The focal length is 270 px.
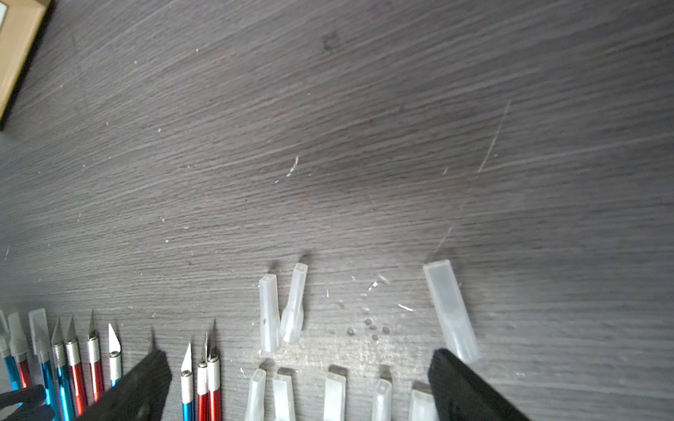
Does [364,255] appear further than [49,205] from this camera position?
No

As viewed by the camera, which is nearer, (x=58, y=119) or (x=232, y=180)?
(x=232, y=180)

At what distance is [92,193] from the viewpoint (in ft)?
0.663

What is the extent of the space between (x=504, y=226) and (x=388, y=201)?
0.049m

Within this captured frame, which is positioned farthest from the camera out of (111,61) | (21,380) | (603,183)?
(21,380)

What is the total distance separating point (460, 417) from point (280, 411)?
0.125 metres

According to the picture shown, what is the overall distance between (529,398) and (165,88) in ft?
0.832

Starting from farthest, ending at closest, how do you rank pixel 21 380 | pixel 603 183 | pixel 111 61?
pixel 21 380, pixel 111 61, pixel 603 183

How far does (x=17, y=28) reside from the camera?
0.578 ft

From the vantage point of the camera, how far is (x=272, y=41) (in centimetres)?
14.3

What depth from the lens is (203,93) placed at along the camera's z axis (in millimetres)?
159

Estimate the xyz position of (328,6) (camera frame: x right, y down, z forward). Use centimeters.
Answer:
(-0.5, -9.4, 13.3)

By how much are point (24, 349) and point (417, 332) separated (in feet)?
1.334

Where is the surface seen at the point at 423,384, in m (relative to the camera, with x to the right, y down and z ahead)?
(0.043, 0.083, 0.145)

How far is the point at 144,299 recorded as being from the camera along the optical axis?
200 mm

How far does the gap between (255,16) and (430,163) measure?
119 mm

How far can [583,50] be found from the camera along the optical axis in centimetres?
11.2

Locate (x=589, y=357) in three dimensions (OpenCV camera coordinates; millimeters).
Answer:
(102, 56, 124)

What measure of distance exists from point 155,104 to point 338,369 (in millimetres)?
198

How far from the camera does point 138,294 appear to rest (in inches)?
7.94

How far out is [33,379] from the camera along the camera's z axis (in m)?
0.257

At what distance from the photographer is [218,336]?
18.2cm

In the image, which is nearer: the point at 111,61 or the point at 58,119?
the point at 111,61
